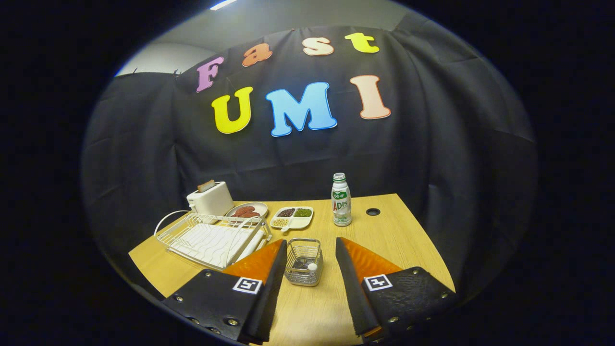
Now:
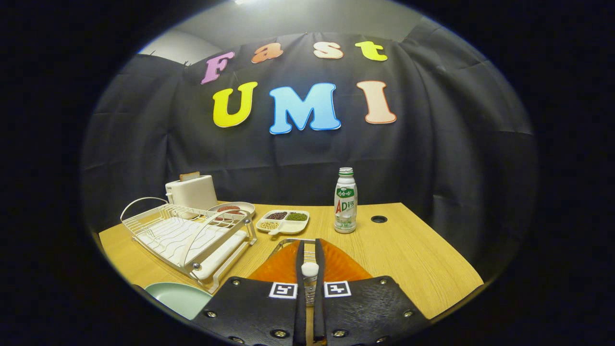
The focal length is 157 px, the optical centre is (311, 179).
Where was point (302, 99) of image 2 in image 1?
[298, 100]
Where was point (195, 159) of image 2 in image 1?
[206, 165]
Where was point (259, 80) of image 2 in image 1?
[254, 85]
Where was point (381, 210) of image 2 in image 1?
[376, 203]
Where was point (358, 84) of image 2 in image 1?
[351, 80]
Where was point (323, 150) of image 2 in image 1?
[322, 148]
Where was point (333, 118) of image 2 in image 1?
[329, 117]
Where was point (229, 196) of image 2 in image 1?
[243, 196]
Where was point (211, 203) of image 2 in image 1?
[229, 205]
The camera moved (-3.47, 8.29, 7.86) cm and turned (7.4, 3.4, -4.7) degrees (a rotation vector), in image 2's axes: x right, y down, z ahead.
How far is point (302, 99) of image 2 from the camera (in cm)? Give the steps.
Same point in image 1: (298, 100)
Lens distortion: too large to triangulate
Depth ≈ 69.4 cm
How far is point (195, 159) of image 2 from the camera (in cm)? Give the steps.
Same point in image 1: (206, 165)
Lens distortion: too large to triangulate
Depth ≈ 75.8 cm
